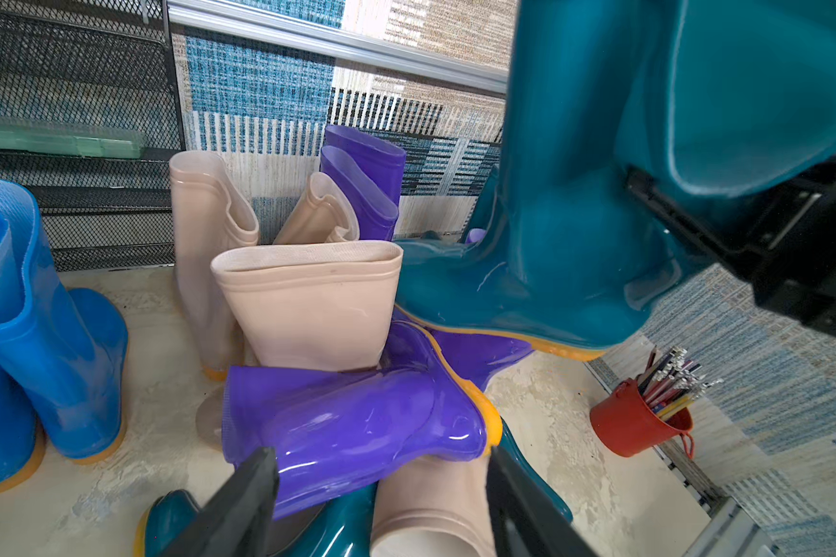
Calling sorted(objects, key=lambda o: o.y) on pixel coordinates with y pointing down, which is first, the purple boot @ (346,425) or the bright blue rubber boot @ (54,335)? the bright blue rubber boot
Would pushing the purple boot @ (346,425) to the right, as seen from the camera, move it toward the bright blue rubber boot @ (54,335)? no
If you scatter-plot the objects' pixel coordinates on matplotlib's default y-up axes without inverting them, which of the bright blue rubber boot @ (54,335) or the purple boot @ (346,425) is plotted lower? the bright blue rubber boot
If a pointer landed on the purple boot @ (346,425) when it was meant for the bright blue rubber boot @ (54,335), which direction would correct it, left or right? left
